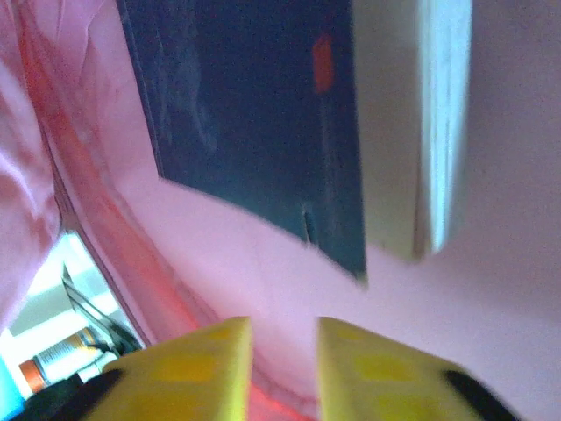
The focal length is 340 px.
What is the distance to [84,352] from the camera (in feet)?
1.917

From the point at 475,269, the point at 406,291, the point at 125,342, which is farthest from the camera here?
the point at 125,342

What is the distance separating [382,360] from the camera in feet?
0.233

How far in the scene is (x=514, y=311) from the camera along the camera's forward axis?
0.118 m

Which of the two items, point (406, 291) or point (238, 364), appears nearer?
point (238, 364)

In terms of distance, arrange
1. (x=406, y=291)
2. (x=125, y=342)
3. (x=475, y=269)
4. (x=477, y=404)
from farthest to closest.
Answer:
1. (x=125, y=342)
2. (x=406, y=291)
3. (x=475, y=269)
4. (x=477, y=404)

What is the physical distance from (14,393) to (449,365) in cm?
79.0

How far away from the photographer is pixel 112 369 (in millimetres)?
69

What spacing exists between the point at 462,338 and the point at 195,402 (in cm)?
11.7

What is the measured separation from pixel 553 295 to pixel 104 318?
0.569 meters

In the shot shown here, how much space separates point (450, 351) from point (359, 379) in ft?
0.316

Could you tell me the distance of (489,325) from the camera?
0.126m

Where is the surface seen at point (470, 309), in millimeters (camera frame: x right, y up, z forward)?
(72, -38, 128)

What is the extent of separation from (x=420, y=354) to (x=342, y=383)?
18mm

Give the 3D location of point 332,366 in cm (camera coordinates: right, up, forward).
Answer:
(1.2, -3.4, 7.3)

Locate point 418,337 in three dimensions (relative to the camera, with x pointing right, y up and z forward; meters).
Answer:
(0.061, -0.056, 0.148)

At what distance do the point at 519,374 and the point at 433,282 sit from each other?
43 mm

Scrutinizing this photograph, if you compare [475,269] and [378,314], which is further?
[378,314]

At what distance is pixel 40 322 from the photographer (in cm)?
63.1

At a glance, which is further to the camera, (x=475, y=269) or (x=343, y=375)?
(x=475, y=269)

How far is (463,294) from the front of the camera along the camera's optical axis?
127 millimetres

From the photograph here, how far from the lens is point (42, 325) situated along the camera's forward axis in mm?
634

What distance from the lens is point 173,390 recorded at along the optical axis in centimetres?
6.4
